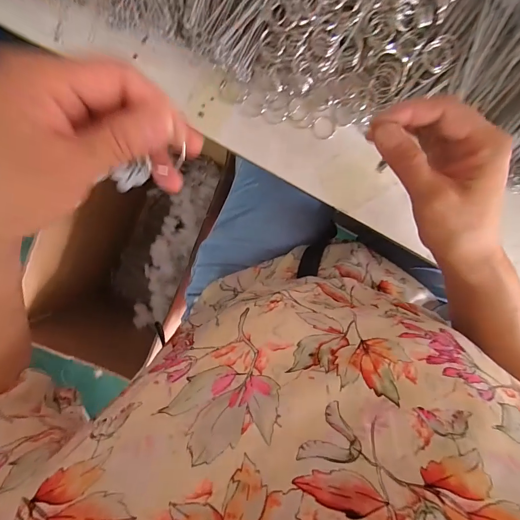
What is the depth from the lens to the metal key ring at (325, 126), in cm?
35.0
